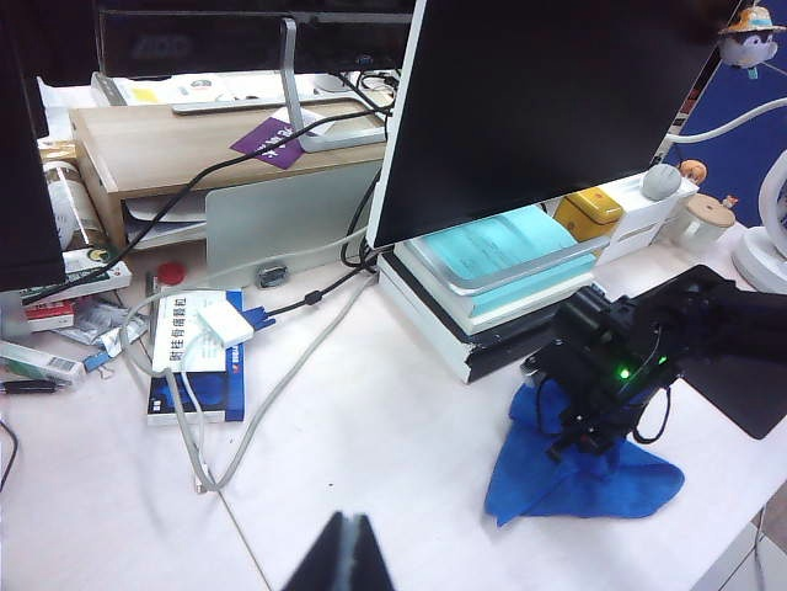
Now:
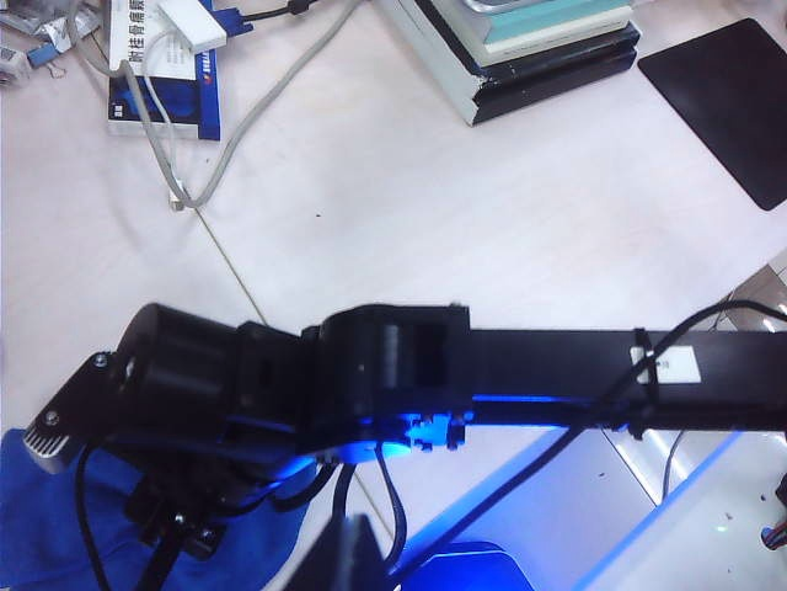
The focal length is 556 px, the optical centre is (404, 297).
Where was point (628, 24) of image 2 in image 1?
[593, 284]
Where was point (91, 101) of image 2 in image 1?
[133, 397]
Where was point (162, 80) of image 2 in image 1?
[197, 374]
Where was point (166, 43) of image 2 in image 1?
[202, 342]
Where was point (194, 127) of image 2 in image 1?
[222, 413]
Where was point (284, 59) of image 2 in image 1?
[301, 342]
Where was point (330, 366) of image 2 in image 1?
moved
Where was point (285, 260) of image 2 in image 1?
[300, 535]
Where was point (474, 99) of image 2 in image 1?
[466, 362]
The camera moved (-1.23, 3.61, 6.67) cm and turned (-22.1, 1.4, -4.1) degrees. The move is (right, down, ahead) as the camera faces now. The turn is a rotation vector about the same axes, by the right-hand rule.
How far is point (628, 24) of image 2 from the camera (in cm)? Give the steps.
Same point in image 1: (593, 284)
Lens distortion: small
With the camera's turn undone = (593, 284) rotated by (22.1, -1.4, 4.1) degrees = (602, 72)
Shift in y = 72 - 24 = 48 px
Pixels from centre = 72 - 297 = -225 px
Depth = (focal length * move down - pixels from centre * move ahead) / shift = (556 * 3.61 - (-225) * 6.67) / 48 = (2007.16 - (-1500.75)) / 48 = 3507.91 / 48 = 73.1 cm
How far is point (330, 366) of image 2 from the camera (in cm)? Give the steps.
Same point in image 1: it moved, so can't triangulate
Estimated depth ≈ 24.3 cm
